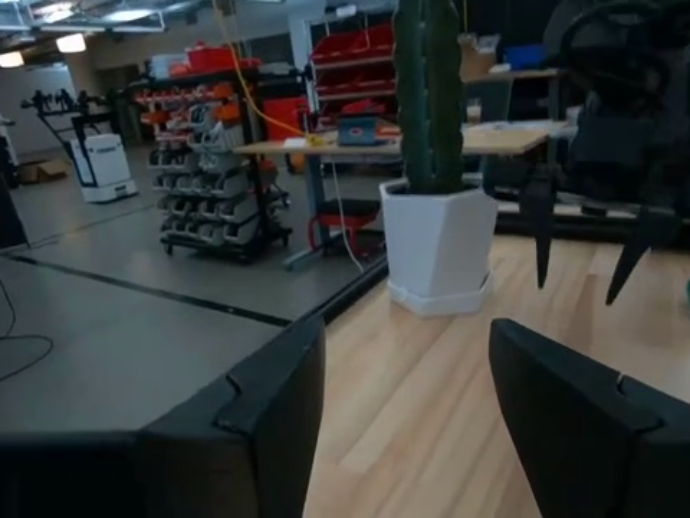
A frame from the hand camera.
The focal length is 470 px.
the white pot at column 439, row 225 horizontal offset from tool tip = 64 mm right
remaining gripper advance to the white pot at column 439, row 225 = 375 mm
